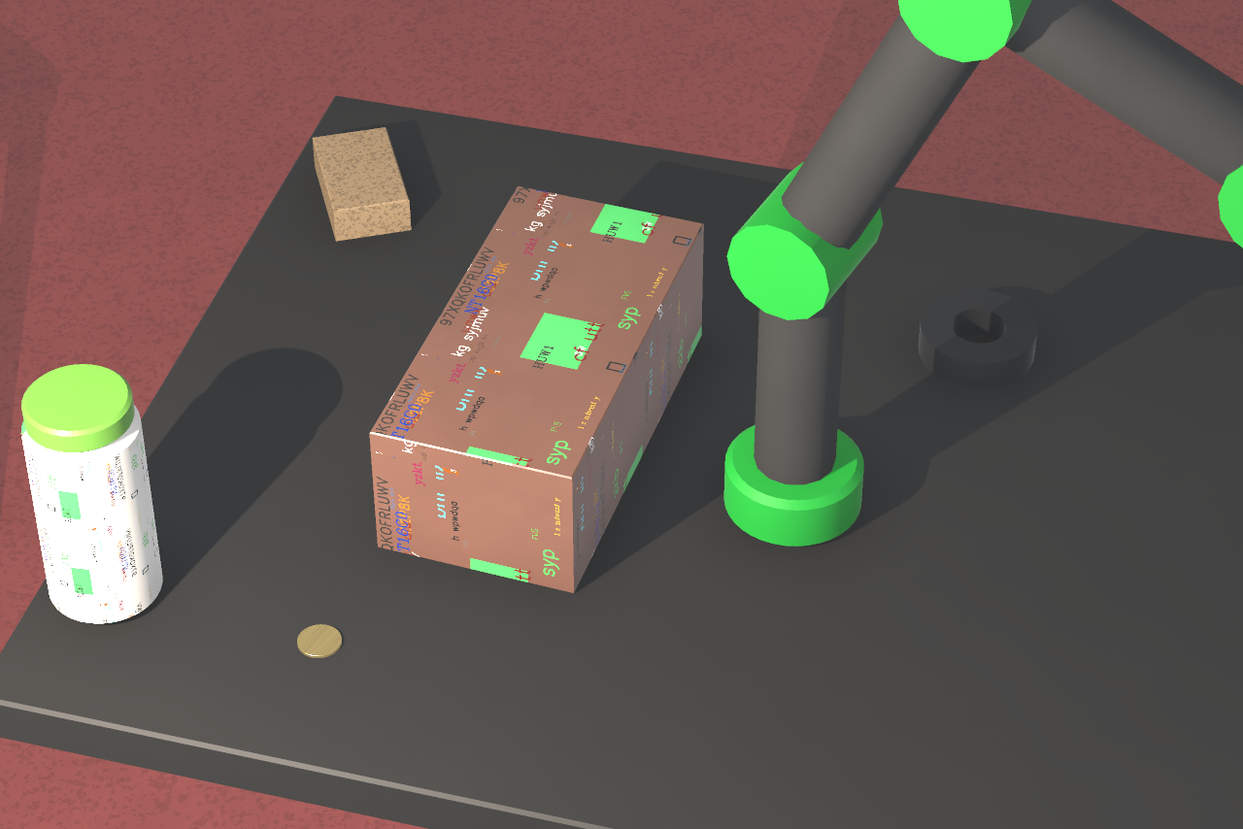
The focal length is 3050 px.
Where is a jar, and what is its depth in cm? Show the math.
Location: (91, 493)
Edges: (33, 503), (148, 484)
Size in pixels = √((148 − 33)² + (503 − 484)²) = 117 px
True size ≈ 6.0 cm
Depth = focal length × true size ÷ size in pixels = 3050 × 6.0 ÷ 117 = 156.4 cm
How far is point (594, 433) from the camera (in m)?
1.635
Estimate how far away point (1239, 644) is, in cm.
163.5
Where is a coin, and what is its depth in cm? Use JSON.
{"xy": [319, 641], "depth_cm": 163.5}
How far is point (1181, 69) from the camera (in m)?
1.438
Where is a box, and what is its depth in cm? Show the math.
Location: (539, 388)
Edges: (430, 331), (650, 439)
Size in pixels = √((650 − 430)² + (439 − 331)²) = 245 px
True size ≈ 14.4 cm
Depth = focal length × true size ÷ size in pixels = 3050 × 14.4 ÷ 245 = 179.3 cm
